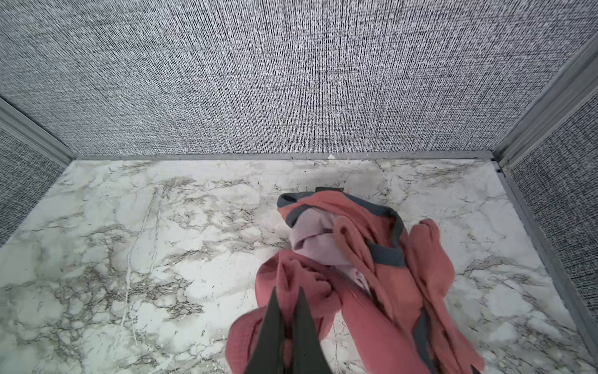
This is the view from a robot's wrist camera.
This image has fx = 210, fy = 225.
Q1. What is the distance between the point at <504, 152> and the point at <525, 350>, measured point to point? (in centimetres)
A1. About 35.7 cm, straight-line.

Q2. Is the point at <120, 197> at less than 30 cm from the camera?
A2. no

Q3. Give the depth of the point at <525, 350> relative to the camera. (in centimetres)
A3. It's about 28.2 cm away.

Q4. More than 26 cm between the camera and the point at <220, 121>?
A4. yes

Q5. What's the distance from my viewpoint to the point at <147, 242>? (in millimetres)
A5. The point at <147, 242> sits about 447 mm away.

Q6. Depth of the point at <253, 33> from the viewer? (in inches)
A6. Roughly 13.9 in from the viewpoint.

